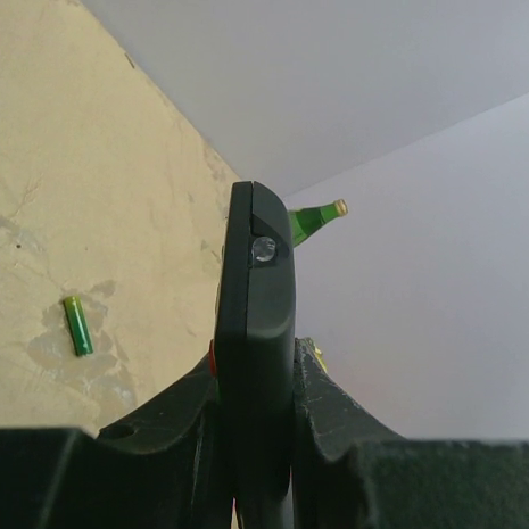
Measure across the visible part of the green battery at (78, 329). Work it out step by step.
Actual span ≈ 4.3 cm
Endpoints: (70, 296), (85, 354)
Span in pixels = √((85 − 70)² + (354 − 296)²) = 60 px
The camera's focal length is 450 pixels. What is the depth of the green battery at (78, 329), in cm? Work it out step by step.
Distance from the camera = focal length × actual span ÷ span in pixels = 450 × 4.3 ÷ 60 = 32.2 cm
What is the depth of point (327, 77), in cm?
72.1
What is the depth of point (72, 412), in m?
0.286
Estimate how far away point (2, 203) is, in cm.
29.3
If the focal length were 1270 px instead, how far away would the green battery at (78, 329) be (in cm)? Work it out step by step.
Distance from the camera = focal length × actual span ÷ span in pixels = 1270 × 4.3 ÷ 60 = 91.0 cm
